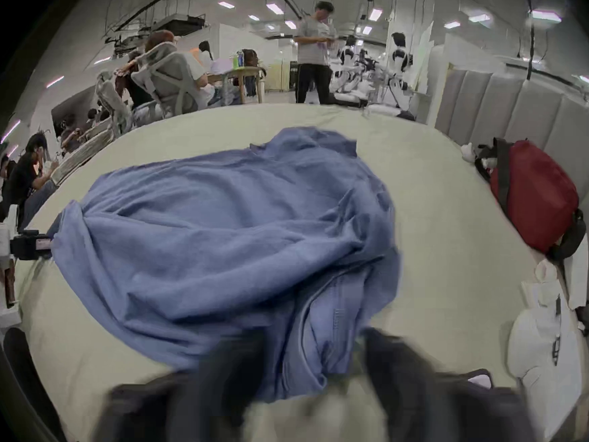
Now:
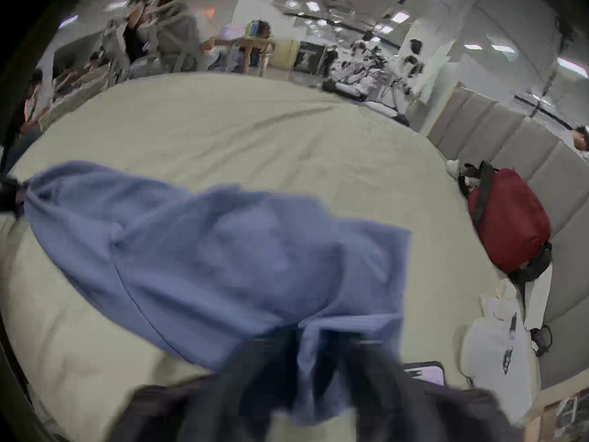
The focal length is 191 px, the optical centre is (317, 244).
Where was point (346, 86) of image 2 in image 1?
[345, 94]
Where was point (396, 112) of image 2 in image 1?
[399, 110]
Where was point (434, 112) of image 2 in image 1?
[435, 100]
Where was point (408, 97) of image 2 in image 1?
[406, 91]
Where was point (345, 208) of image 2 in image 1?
hidden
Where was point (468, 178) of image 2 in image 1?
[484, 160]
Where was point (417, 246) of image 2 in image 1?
[448, 245]
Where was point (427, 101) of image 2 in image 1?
[426, 91]
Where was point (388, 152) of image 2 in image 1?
[400, 152]
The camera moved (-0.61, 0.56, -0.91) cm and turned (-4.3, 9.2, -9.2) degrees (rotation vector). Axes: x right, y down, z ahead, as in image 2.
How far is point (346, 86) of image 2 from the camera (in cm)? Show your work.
Same point in image 1: (345, 94)
Lens distortion: too large to triangulate
Estimated depth ≈ 269.0 cm
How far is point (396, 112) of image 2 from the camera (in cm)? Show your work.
Same point in image 1: (399, 110)
Lens distortion: too large to triangulate
Estimated depth ≈ 218.4 cm
